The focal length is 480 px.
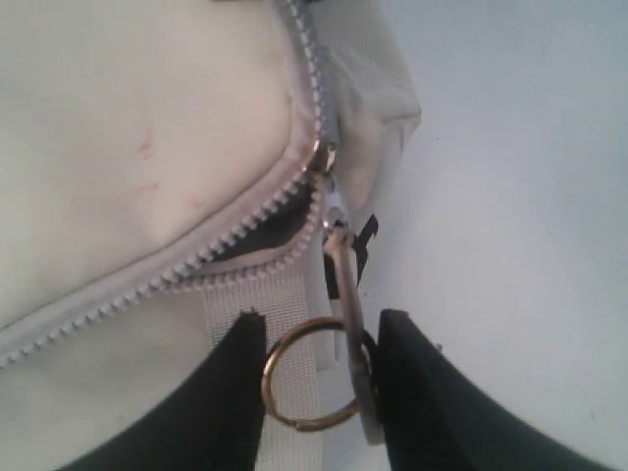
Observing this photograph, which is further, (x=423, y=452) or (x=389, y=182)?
(x=389, y=182)

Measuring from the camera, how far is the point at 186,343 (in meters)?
0.185

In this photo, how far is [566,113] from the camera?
31.3 cm

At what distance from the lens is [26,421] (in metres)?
0.167

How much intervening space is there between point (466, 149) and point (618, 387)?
0.163 meters

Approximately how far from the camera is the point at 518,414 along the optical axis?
250mm

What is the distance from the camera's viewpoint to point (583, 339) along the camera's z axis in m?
0.278

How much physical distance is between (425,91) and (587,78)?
0.448 feet

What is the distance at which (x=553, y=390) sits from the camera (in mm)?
263

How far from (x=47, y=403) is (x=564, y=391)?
250 mm

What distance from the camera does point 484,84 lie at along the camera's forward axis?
29.0 centimetres

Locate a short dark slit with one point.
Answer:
(257,230)

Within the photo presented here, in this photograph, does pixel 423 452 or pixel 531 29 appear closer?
pixel 423 452

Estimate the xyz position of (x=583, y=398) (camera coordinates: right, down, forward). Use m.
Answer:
(0.149, 0.102, 0.269)

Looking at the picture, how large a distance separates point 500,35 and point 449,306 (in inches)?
6.90

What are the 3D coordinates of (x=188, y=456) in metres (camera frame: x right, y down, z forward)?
(-0.016, 0.031, 0.063)

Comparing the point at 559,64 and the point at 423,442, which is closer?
the point at 423,442

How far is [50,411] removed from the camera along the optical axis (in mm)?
170
